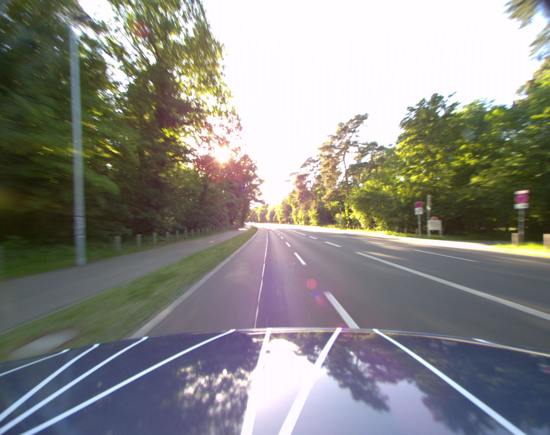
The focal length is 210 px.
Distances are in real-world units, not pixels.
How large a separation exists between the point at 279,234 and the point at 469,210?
1840 cm

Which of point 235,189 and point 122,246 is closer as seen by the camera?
point 122,246

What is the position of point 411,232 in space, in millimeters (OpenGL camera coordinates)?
(16346, -1848, -25353)

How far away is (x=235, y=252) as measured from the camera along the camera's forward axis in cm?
1168

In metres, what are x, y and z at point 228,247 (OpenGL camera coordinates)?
(-3.13, -1.99, -13.50)

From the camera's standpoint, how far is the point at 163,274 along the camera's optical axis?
6.53 m

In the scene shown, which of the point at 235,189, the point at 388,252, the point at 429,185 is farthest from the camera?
the point at 235,189

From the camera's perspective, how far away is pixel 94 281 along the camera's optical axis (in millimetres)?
5728

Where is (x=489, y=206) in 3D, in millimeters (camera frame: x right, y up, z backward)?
(17696, 920, -17658)

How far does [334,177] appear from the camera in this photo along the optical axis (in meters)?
36.4

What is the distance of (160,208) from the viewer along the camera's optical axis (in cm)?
1565

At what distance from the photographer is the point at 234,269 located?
7.59 m

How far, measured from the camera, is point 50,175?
7.86m

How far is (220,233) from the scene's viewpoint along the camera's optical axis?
96.4ft

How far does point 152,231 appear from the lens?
16.0 m

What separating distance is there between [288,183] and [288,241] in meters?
60.6

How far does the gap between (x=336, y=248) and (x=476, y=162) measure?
25.1 m

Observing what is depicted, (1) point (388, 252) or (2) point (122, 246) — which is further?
(2) point (122, 246)

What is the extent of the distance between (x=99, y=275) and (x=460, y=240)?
80.7 ft

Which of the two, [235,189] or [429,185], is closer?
[429,185]

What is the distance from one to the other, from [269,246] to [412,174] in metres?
18.2

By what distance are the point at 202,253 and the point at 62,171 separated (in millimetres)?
6331

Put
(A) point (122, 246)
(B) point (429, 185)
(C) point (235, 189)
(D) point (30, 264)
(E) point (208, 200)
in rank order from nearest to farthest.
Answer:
(D) point (30, 264) → (A) point (122, 246) → (B) point (429, 185) → (E) point (208, 200) → (C) point (235, 189)
